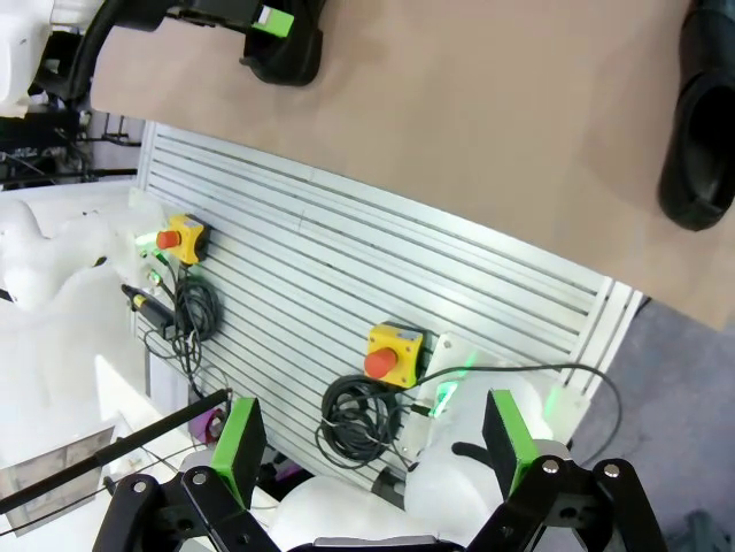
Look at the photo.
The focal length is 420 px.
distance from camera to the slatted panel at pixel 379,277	64.5 cm
